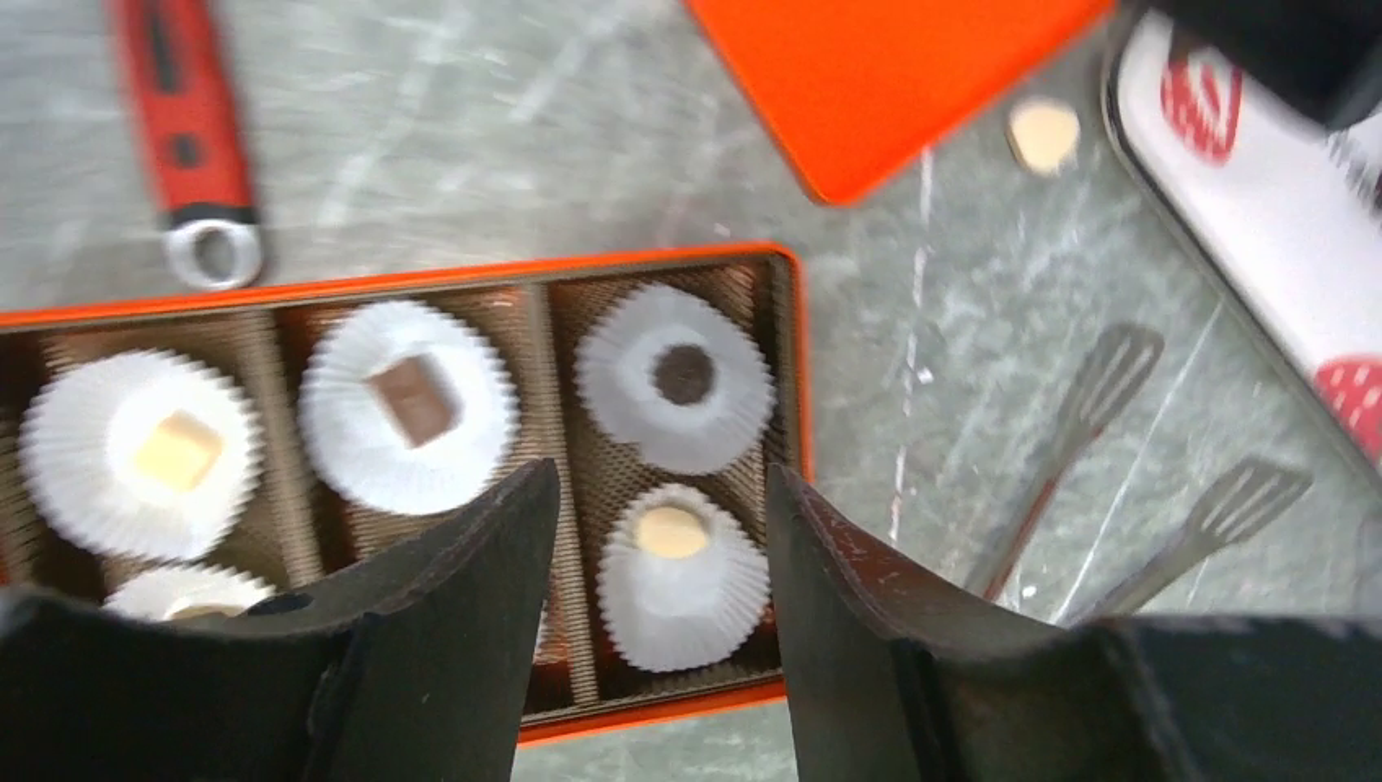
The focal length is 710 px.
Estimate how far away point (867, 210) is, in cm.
33.9
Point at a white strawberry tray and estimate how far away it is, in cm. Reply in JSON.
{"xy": [1268, 183], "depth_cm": 36.8}
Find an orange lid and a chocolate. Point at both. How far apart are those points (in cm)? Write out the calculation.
Orange lid: pixel (866, 74), depth ≈ 32.6 cm
Chocolate: pixel (683, 373), depth ≈ 32.9 cm
Gap in the image plane ≈ 16.4 cm
Depth gap = 32.9 - 32.6 = 0.3 cm
Total distance = √(gap in the image plane² + depth gap²) = √(16.4² + 0.3²) = 16.4 cm
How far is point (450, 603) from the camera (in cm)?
8.1
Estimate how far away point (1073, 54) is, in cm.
34.2
